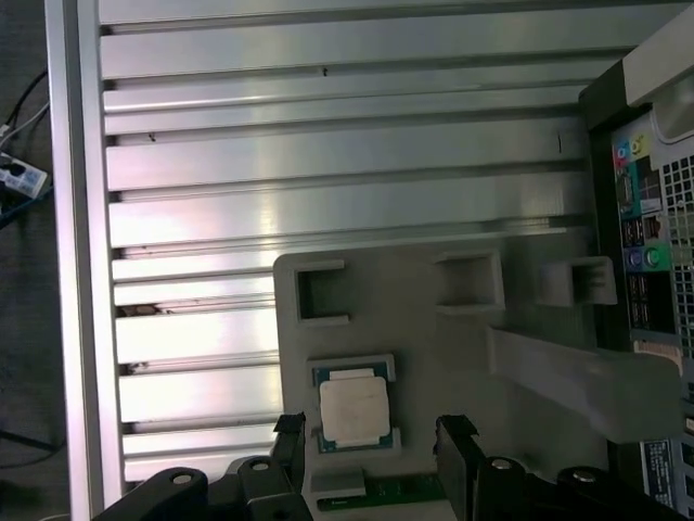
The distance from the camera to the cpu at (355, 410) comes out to 27 cm.
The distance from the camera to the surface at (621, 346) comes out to 28 cm.
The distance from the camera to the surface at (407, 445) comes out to 28 cm.
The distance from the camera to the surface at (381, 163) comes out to 30 cm.
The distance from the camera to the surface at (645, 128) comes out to 25 cm.
